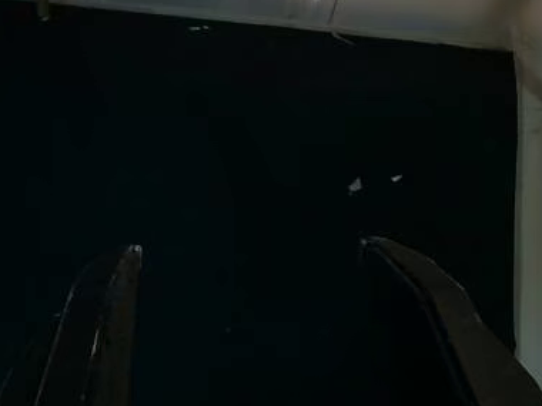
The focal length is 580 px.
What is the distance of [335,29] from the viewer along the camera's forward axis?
1186mm

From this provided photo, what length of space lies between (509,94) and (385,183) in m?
0.305

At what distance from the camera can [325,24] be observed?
1197 mm

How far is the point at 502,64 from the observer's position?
110.6 centimetres

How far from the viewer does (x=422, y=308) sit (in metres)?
0.087

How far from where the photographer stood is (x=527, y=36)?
1.154 meters

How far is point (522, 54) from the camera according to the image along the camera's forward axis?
112.2 cm

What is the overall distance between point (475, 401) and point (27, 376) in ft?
0.179

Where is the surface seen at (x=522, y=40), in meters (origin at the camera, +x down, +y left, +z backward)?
(-0.310, -0.475, -1.146)

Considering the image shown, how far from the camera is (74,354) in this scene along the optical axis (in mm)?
75

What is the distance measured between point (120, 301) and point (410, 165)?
3.036 feet

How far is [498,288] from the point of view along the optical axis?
0.853 m

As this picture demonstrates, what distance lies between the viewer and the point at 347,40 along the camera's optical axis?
1.158 m

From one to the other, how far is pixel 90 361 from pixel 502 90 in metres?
1.109

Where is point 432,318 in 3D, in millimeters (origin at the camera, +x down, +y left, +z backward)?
(16, -22, -85)

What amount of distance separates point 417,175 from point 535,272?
0.722 ft

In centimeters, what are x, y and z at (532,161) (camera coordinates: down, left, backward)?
(-6.8, -41.8, -98.2)
